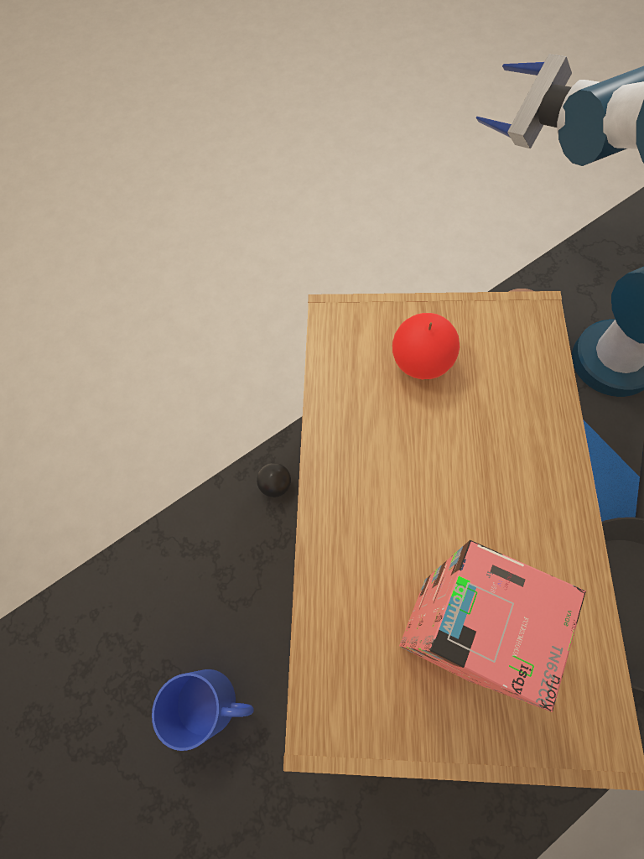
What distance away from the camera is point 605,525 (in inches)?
30.13

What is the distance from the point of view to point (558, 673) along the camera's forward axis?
0.256 metres

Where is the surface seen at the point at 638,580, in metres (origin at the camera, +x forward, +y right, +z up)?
(0.765, 0.481, -0.230)

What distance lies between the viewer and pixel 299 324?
198.6 centimetres

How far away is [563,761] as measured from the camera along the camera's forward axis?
1.355ft

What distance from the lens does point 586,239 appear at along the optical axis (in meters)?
1.023

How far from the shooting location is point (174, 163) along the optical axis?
7.804ft

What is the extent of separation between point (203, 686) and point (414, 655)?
43.3cm

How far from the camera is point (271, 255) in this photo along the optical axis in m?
2.129

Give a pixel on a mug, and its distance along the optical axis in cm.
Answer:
(194, 709), 73.6 cm

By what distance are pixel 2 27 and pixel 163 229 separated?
6.417 ft

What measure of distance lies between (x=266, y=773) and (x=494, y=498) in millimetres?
522

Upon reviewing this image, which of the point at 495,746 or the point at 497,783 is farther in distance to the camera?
the point at 497,783

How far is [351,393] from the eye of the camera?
0.555 metres

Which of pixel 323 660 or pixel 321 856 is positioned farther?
pixel 321 856

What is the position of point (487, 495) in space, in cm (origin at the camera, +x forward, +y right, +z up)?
(50.1, 16.5, -6.6)

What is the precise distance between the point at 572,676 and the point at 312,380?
375mm

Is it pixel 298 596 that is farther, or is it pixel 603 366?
pixel 603 366

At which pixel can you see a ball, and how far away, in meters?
(273, 480), 0.810 meters
